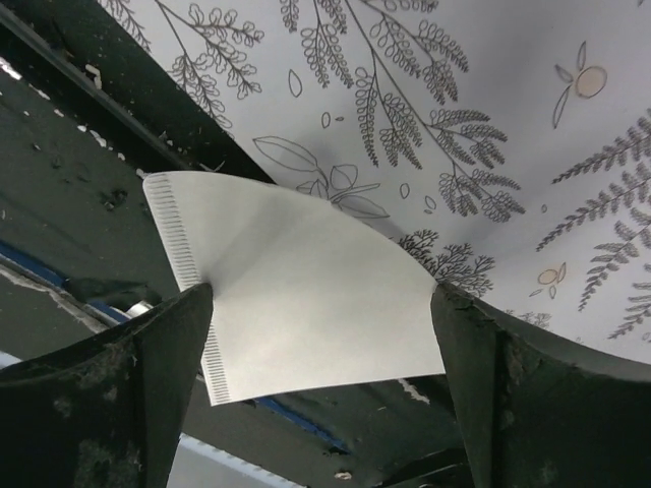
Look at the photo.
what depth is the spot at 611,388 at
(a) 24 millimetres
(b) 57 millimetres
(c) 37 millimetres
b
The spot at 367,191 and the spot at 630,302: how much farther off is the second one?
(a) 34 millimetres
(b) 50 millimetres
a
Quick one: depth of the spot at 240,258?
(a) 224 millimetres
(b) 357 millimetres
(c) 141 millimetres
c
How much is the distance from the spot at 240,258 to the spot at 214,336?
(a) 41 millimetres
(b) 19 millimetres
a
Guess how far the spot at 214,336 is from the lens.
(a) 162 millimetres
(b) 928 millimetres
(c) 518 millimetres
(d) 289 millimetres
a
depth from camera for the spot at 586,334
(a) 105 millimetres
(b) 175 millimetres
b
